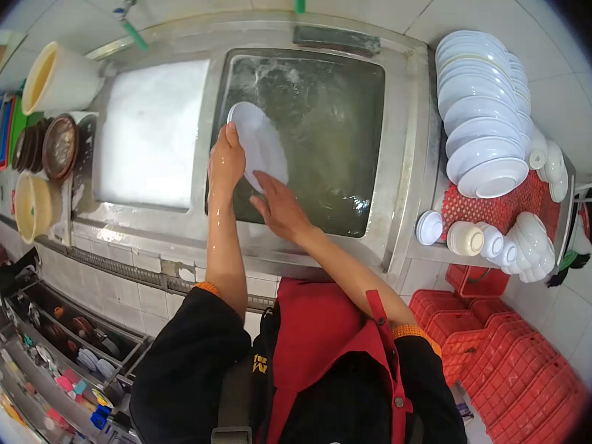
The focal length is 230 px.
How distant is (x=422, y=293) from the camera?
145.3 cm

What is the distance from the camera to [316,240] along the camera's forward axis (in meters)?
0.42

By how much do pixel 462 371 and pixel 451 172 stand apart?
1.39m

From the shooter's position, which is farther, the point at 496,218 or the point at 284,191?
the point at 496,218

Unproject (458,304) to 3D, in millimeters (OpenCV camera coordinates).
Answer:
(1174, 567, 1246)

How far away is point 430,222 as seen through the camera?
0.51 metres

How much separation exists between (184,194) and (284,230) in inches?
13.51

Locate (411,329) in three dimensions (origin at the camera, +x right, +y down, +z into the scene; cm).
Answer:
(18.8, 17.0, 30.3)

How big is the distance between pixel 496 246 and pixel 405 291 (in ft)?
4.06

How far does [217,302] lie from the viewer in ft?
1.10

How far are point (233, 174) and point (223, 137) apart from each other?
3.09 inches

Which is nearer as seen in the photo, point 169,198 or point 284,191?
point 284,191

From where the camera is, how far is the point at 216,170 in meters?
0.36

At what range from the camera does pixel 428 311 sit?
1.24 metres

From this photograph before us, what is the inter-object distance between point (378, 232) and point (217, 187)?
0.39 metres

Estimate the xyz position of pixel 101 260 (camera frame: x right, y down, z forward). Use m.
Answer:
(-1.843, 0.352, 1.558)

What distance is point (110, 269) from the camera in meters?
1.56

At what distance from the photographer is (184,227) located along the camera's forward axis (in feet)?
1.85

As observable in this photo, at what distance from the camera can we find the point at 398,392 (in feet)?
0.61

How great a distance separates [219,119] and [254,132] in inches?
4.29
